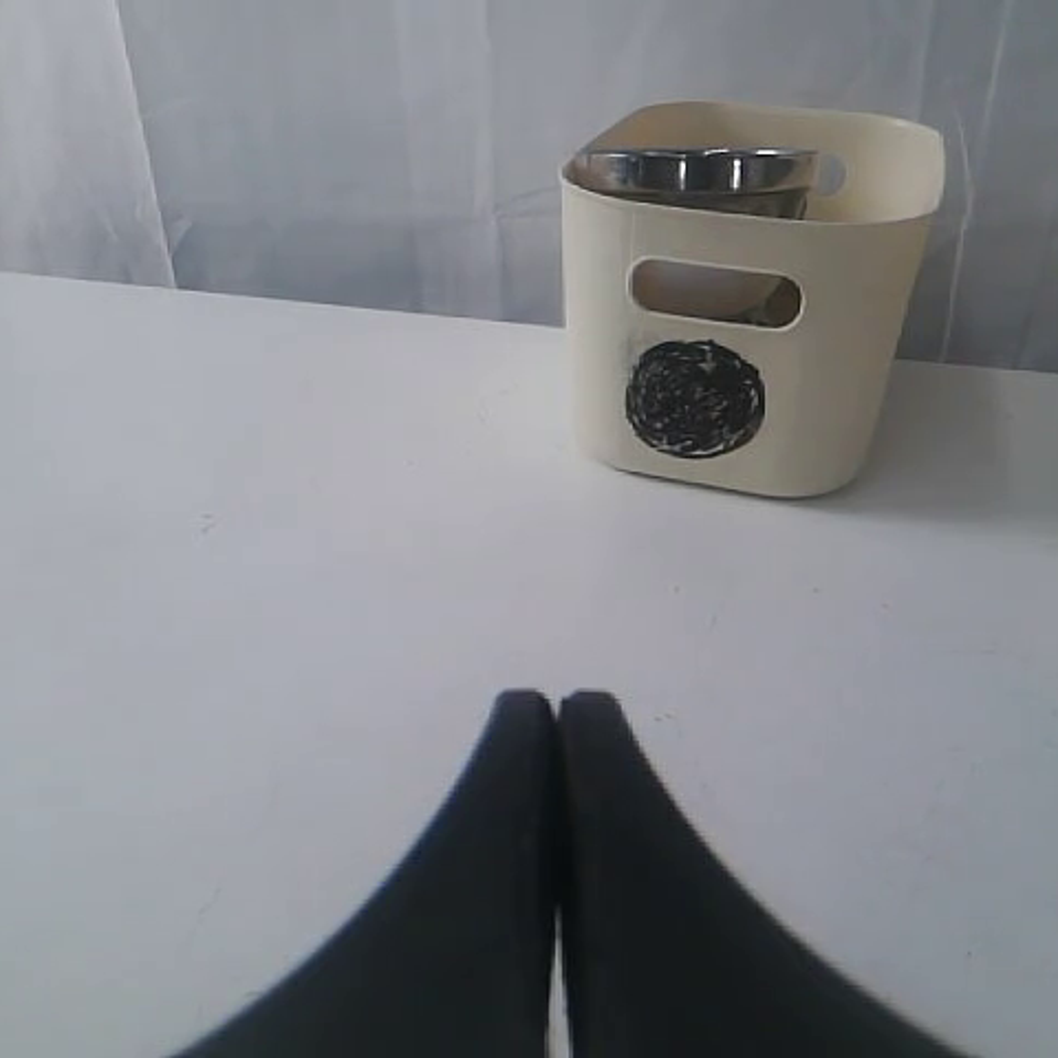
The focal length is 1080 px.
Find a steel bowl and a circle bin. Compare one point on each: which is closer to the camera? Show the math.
Steel bowl: at (693, 173), depth ≈ 69.2 cm
Circle bin: at (752, 298), depth ≈ 58.4 cm
Depths: 58.4 < 69.2
Closer to the camera: circle bin
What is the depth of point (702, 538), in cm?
55.5
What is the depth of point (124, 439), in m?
0.637
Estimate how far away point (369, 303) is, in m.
0.902
